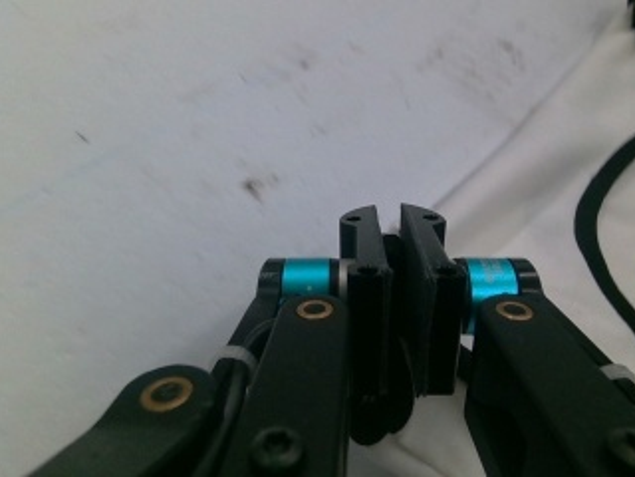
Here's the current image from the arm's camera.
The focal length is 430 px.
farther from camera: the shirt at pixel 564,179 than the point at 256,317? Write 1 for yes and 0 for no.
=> 1
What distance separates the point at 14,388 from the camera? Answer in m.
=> 0.104 m
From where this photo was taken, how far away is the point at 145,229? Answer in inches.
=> 5.3 in
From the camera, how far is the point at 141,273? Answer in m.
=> 0.125 m
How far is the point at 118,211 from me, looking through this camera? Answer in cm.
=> 13.5 cm
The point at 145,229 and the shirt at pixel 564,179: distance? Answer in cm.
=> 16.7 cm
